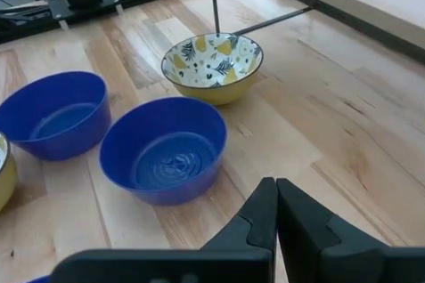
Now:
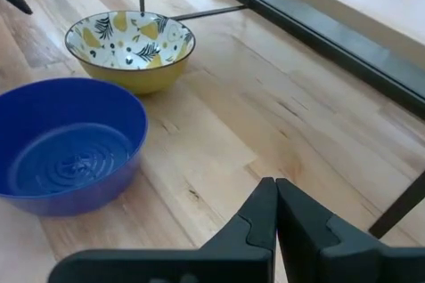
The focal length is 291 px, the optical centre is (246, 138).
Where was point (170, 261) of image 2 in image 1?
on the gripper
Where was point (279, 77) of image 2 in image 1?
[344, 77]
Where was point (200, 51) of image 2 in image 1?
[268, 58]
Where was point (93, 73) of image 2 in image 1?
[183, 91]
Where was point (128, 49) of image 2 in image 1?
[208, 66]
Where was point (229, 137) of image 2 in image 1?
[296, 138]
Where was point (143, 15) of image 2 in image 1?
[218, 36]
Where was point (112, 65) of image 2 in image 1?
[196, 81]
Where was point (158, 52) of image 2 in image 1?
[232, 65]
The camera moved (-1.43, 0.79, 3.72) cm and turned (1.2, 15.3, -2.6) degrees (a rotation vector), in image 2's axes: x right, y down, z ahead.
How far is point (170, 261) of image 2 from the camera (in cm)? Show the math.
Match in image 1: it moves with the camera, so can't triangulate
Depth by eye ~ 3.6 cm
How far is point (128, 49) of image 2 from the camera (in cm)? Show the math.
Match in image 1: (208, 66)
Lens distortion: small
With the camera's turn undone = (208, 66) rotated by (-1.2, -15.3, 2.6) degrees = (128, 64)
Shift in y = 64 - 49 = 15 px
Pixels from centre = 64 - 138 = -74 px
Depth = (focal length * move down - pixels from centre * move ahead) / shift = (291 * 0.79 - (-74) * 3.72) / 15 = (229.89 - (-275.28)) / 15 = 505.17 / 15 = 33.7 cm
